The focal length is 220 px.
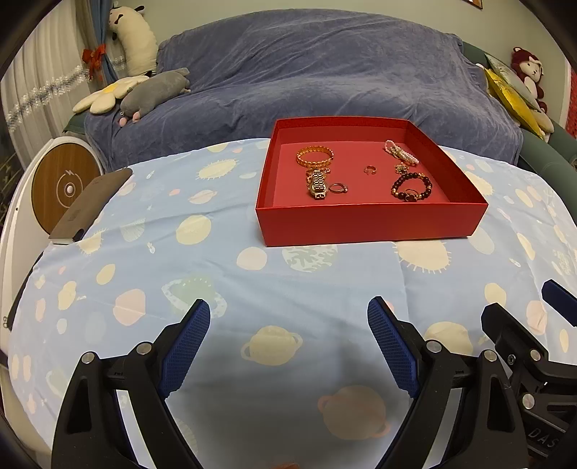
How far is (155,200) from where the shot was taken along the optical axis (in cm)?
29.3

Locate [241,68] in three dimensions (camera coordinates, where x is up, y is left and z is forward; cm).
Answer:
(92.0, 25.9, 89.9)

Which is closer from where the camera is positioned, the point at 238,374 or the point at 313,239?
the point at 238,374

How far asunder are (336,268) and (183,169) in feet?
1.023

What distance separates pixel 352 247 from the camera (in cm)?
20.8

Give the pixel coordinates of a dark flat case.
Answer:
[90,204]

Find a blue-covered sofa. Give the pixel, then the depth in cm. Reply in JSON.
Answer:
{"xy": [325, 72], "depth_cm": 83.4}

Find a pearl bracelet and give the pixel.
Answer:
(401, 152)

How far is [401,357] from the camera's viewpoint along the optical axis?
7.1cm

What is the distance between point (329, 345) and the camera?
151 mm

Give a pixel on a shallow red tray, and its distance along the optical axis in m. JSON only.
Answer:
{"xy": [368, 222], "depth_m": 0.189}

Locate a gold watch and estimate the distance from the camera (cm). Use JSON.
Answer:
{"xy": [317, 186], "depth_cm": 25.1}

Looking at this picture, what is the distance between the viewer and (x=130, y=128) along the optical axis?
0.748 metres

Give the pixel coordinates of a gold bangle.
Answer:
(315, 157)

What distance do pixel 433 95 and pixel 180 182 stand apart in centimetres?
102.8

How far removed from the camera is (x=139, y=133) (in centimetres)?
74.4

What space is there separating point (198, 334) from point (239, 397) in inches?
2.85

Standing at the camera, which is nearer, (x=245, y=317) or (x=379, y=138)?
(x=245, y=317)

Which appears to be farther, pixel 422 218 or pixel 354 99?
pixel 354 99

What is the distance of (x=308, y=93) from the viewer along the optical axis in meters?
0.676

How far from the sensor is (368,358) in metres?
0.140

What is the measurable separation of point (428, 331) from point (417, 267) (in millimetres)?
64

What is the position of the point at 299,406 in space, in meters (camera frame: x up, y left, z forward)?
(-0.111, -0.007, 0.122)
